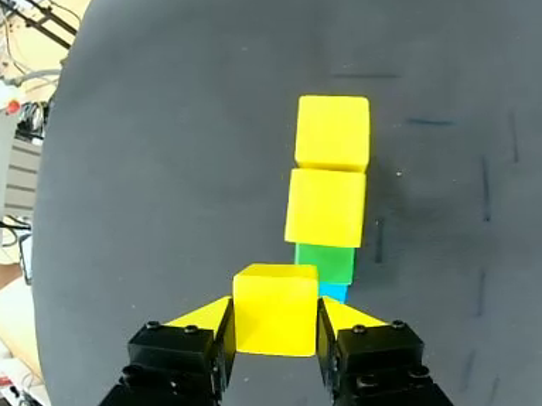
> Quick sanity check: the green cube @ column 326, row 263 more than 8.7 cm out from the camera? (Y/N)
Y
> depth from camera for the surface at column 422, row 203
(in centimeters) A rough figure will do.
19 cm from the camera.
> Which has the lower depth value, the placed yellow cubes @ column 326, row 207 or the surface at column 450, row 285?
the placed yellow cubes @ column 326, row 207
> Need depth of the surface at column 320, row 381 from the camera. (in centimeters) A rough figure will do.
I'd say 19 cm.
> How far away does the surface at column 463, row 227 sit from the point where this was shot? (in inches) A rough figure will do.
Roughly 7 in from the viewpoint.
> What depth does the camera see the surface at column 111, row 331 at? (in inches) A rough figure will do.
Roughly 10 in.
